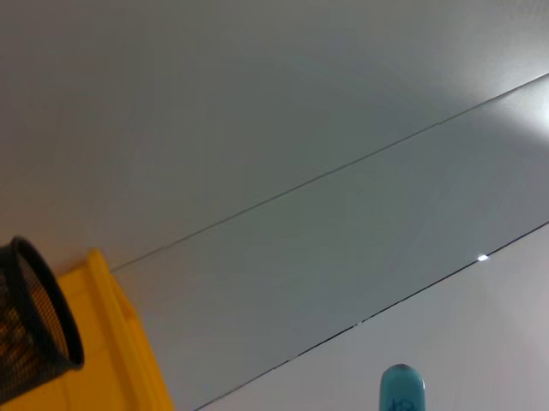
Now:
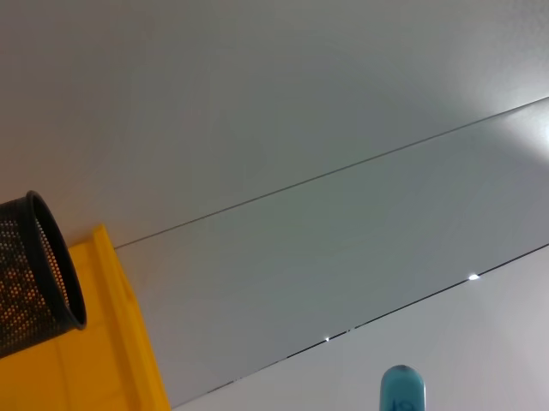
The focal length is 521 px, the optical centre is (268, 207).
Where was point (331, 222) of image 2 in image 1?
[331, 221]
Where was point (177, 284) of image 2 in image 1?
[179, 298]
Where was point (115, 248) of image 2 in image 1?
[112, 271]
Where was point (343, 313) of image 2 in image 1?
[349, 309]
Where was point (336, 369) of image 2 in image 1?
[346, 365]
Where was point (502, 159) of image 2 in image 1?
[500, 143]
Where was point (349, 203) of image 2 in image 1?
[348, 201]
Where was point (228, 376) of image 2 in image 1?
[238, 380]
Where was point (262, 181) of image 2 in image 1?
[258, 187]
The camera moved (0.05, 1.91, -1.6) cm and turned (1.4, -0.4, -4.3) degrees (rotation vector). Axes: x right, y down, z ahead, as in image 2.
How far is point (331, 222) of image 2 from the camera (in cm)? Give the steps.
In image 1: (331, 221)
Lens distortion: small
Without the rotation = (331, 221) rotated by (-1.4, 0.4, 4.3) degrees = (333, 239)
Parallax in y = 239 - 222 = 17 px
Pixels from centre = 239 - 207 = 32 px
Depth = (focal length · move down - pixels from centre · move ahead) / parallax = (521 · 1.91 - 32 · (-1.6)) / 17 = (995.11 - (-51.2)) / 17 = 1046.31 / 17 = 61.5 cm
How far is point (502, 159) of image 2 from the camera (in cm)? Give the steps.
In image 1: (500, 143)
Lens distortion: small
Without the rotation = (500, 143) rotated by (-1.4, 0.4, 4.3) degrees = (508, 173)
Parallax in y = 173 - 159 = 14 px
Pixels from centre = 173 - 207 = -34 px
Depth = (focal length · move down - pixels from centre · move ahead) / parallax = (521 · 1.91 - (-34) · (-1.6)) / 14 = (995.11 - 54.4) / 14 = 940.71 / 14 = 67.2 cm
